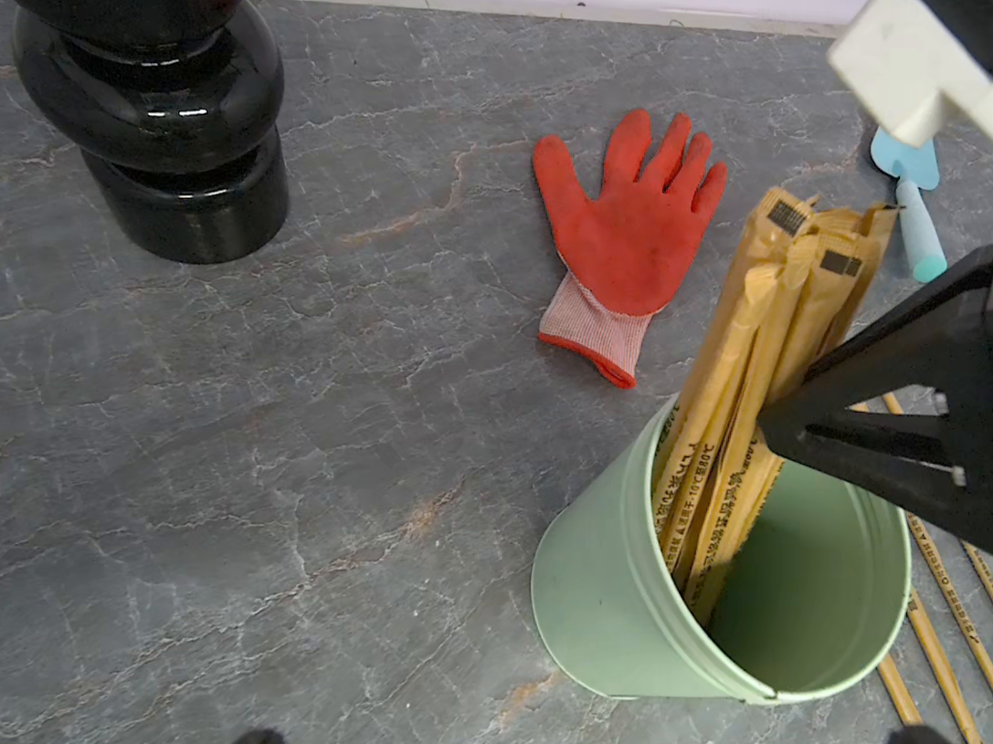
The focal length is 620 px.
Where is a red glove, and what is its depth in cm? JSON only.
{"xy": [625, 238], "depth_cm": 42.7}
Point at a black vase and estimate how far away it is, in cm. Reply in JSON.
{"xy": [143, 48], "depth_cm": 23.9}
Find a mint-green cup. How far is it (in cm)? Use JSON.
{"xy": [600, 596], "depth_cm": 22.9}
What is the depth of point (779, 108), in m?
0.551
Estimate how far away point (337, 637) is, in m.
0.294
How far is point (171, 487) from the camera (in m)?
0.297
